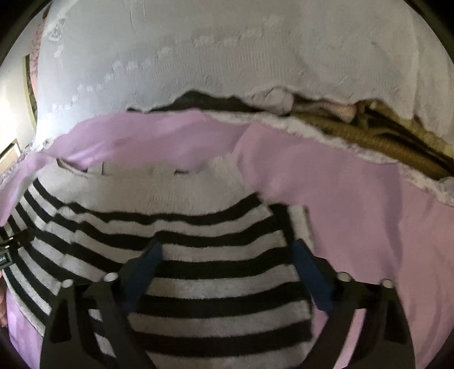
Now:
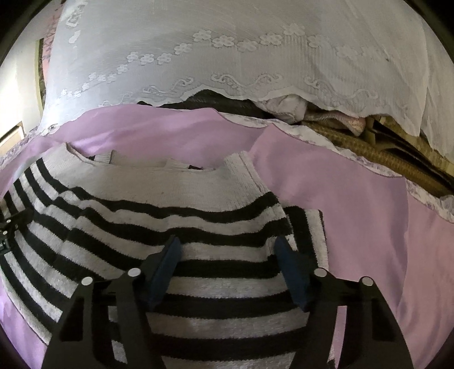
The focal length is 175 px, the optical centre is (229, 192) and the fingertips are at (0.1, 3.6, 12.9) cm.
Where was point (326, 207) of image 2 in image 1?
[314, 201]
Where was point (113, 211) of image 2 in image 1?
[105, 222]
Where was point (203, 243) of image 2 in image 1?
[186, 246]
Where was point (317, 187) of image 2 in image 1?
[304, 181]
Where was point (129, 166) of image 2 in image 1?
[118, 176]
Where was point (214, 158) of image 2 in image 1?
[200, 161]
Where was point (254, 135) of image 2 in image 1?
[238, 134]
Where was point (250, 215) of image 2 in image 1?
[234, 216]
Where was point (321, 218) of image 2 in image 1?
[307, 214]
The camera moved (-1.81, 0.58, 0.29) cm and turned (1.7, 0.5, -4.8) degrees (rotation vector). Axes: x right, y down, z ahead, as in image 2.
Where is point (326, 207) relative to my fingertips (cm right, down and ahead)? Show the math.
Match in image 1: (314, 201)
Lens distortion: too large to triangulate
Depth ≈ 16.8 cm
Right of the camera ≈ 10.4 cm
Down from the camera ≈ 1.6 cm
Offset = (right, down, depth) - fingertips = (10.4, 1.6, 16.8) - (0.1, 3.6, 12.9) = (10.3, -2.0, 3.9) cm
Would closing now pinch that exact spot? no
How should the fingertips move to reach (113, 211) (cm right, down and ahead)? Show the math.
Match in image 1: (105, 222)
Lens distortion: too large to triangulate
Depth ≈ 13.8 cm
Right of the camera ≈ -11.0 cm
Down from the camera ≈ 1.9 cm
Offset = (right, down, depth) - fingertips = (-11.0, 1.9, 13.8) - (0.1, 3.6, 12.9) = (-11.1, -1.7, 0.9) cm
Would closing now pinch that exact spot? no
